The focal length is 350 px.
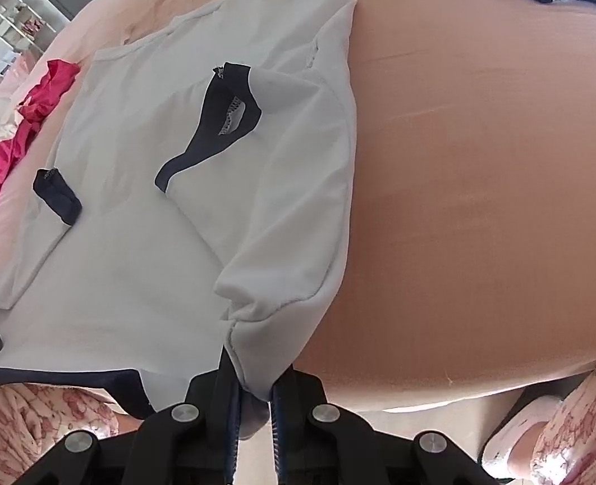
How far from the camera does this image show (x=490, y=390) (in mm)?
123

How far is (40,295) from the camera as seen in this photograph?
220mm

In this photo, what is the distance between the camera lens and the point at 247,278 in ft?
0.334

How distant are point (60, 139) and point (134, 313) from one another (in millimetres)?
336

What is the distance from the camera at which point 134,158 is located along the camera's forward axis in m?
0.250

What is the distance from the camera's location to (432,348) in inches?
5.36

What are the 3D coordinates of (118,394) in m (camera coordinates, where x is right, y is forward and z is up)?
(-0.079, 0.128, -0.067)

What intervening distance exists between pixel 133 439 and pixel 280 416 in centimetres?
3.6

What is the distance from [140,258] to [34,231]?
17.7cm

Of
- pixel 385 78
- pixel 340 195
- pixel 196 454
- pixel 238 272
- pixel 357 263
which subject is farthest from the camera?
pixel 385 78

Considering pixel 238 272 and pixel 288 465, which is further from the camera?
pixel 238 272

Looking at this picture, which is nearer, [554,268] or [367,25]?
[554,268]

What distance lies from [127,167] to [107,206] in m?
0.037

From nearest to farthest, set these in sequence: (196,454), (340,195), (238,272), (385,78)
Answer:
1. (196,454)
2. (238,272)
3. (340,195)
4. (385,78)

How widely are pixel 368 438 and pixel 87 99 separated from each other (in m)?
0.498

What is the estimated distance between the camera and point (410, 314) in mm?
146

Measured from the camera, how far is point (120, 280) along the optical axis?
0.628 feet

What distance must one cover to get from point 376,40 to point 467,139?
0.120m

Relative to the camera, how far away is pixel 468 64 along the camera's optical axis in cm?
19.0

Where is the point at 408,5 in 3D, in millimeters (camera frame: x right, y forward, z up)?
(102, 240, 205)

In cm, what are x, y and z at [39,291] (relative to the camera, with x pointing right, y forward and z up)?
(-21.0, 22.4, -3.9)

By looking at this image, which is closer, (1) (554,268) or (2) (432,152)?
(1) (554,268)

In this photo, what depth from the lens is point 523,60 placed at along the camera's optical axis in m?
0.176
